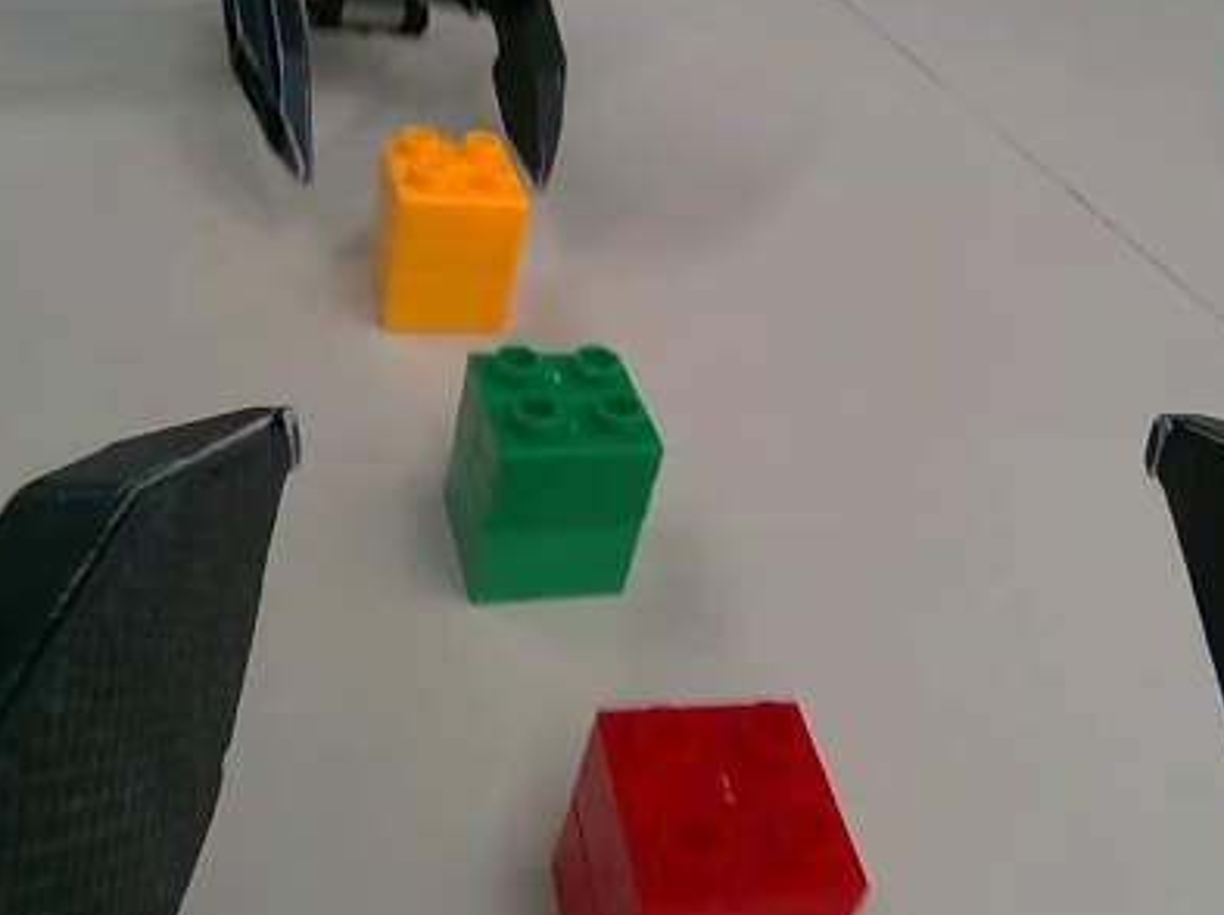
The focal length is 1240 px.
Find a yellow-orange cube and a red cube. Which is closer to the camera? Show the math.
Yellow-orange cube: at (450, 194), depth ≈ 28.2 cm
Red cube: at (711, 885), depth ≈ 15.3 cm
Compare the depths: 15.3 < 28.2
Closer: red cube
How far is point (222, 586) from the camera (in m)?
0.084
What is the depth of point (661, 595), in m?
0.247
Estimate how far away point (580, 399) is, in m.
0.231
